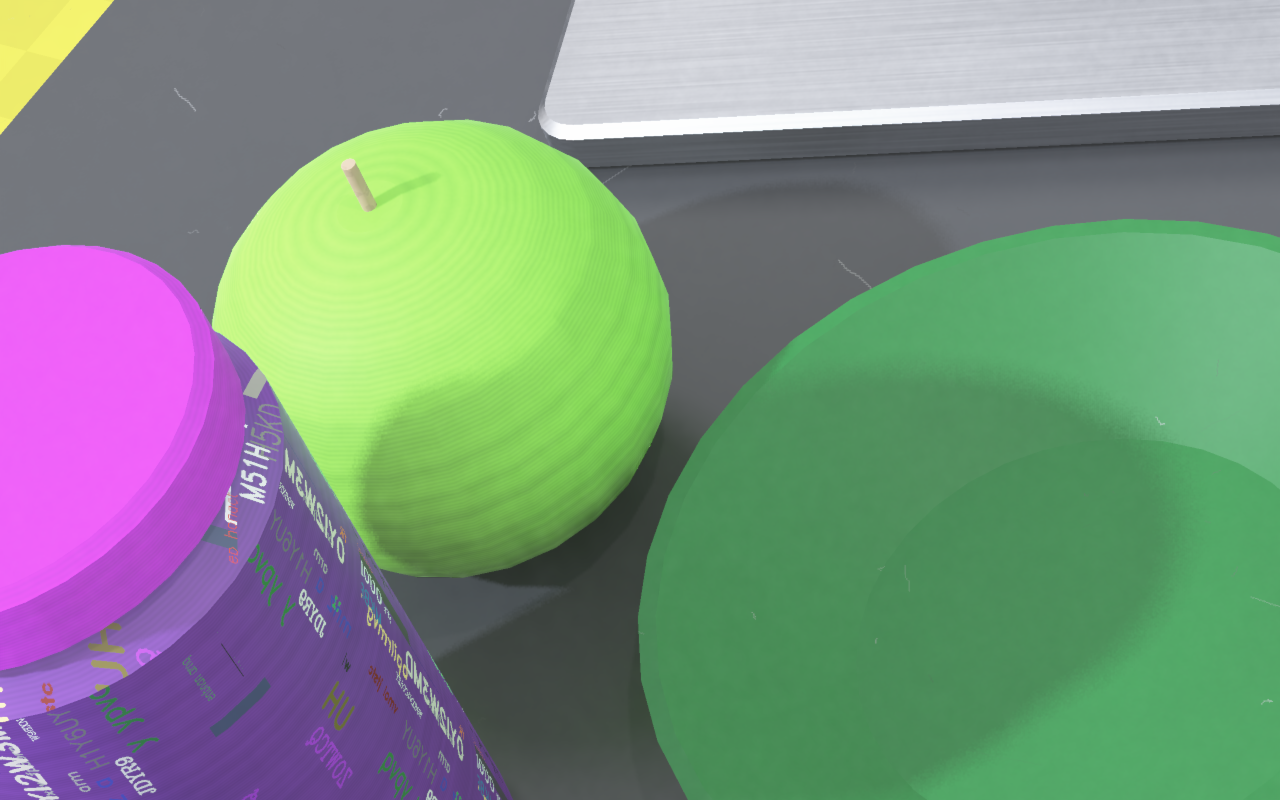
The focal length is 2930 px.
How far does point (1263,798) sit from point (918,324)?
A) 106 millimeters
B) 61 millimeters
A) 106 millimeters
How far does point (934,735) sit from point (346,367)?
A) 112 millimeters
B) 64 millimeters
C) 195 millimeters
A) 112 millimeters
How far does point (1208,30) sit from point (206,294)?
A) 204 millimeters
B) 104 millimeters
C) 53 millimeters
A) 204 millimeters
I need to know: is point (918,324) over 700 millimeters from the camera?
A) No
B) Yes
A) No
in the picture how much farther away point (1208,30) is than point (934,735)
A) 24 millimeters
B) 42 millimeters
C) 71 millimeters
D) 120 millimeters
C) 71 millimeters
Looking at this photo, what's the depth of point (206,294)?
A) 170 millimeters
B) 591 millimeters
C) 317 millimeters
D) 1102 millimeters
B) 591 millimeters
ok so point (150,616) and point (346,367), which one is further away from the camera in this shot
A) point (150,616)
B) point (346,367)
B) point (346,367)
What's the distance from my viewpoint to point (1263,798)?
A) 445 millimeters
B) 693 millimeters
A) 445 millimeters
